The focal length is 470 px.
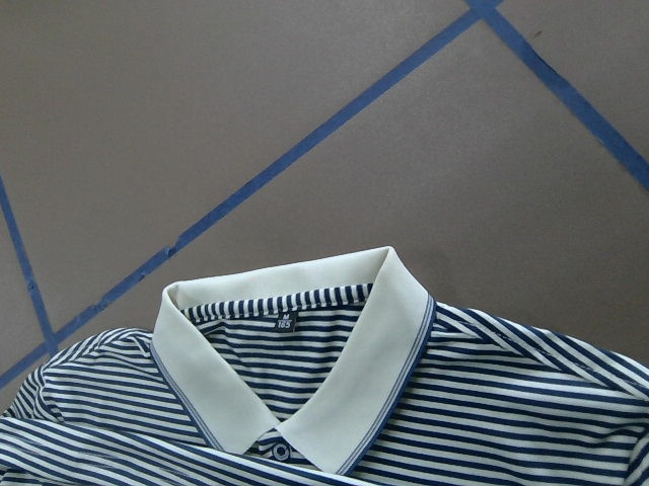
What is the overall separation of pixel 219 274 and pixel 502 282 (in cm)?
18.2

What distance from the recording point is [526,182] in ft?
0.864

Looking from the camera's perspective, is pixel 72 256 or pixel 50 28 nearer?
pixel 72 256

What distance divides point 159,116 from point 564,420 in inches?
13.47

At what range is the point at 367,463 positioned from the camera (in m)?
0.250

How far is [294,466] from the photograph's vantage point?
0.251 metres

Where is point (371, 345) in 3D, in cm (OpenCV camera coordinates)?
(2.5, 5.6, 25.2)

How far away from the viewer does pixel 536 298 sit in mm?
249

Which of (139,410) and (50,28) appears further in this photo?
(50,28)

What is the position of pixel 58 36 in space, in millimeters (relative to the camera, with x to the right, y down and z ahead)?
(-252, -193, 441)

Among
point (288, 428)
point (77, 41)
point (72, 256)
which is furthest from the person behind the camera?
point (77, 41)

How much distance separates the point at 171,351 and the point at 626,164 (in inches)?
11.12

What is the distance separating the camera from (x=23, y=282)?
386 millimetres

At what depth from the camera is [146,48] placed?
1.296 ft

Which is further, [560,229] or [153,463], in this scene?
[153,463]

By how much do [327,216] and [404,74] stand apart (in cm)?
10.5

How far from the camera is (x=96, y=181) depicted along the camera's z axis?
1.255 ft

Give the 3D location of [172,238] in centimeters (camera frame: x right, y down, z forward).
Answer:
(-11.2, -0.2, 34.3)

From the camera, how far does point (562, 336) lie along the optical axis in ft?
0.764

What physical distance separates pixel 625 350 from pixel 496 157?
0.121m

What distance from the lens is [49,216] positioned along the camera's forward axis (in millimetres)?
393

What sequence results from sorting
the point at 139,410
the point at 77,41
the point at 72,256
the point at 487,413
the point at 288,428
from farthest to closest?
the point at 77,41 > the point at 72,256 > the point at 139,410 > the point at 288,428 > the point at 487,413

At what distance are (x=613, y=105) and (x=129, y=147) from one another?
1.108 feet
